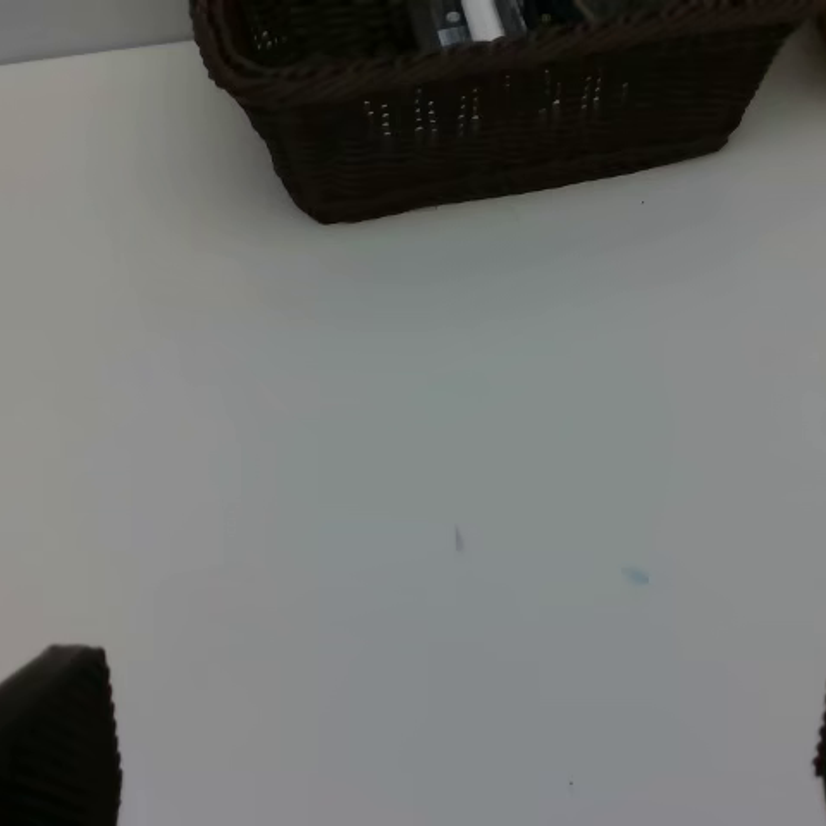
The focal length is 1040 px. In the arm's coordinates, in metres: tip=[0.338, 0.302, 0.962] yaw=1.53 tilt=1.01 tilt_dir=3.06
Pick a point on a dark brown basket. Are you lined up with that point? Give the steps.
Dark brown basket: at (498, 112)
Spot straight below the gripper: below the picture
Error right in the picture ≈ 0.039 m
Error up in the picture ≈ 0.354 m
Picture right, in the arm's axes = (cos(yaw), sin(yaw)) = (cos(1.53), sin(1.53)) = (0.041, 0.999)
Picture up, in the arm's axes = (-sin(yaw), cos(yaw)) = (-0.999, 0.041)
Move = error right × picture right + error up × picture up = 0.039 × (0.041, 0.999) + 0.354 × (-0.999, 0.041) = (-0.352, 0.053) m
Goal = tip + move = (0.338, 0.302) + (-0.352, 0.053) = (-0.014, 0.355) m
Length of the move = √((-0.352)² + 0.053²) = 0.356 m
Lined up (within 0.02 m)? 0.356 ≥ 0.02, so no
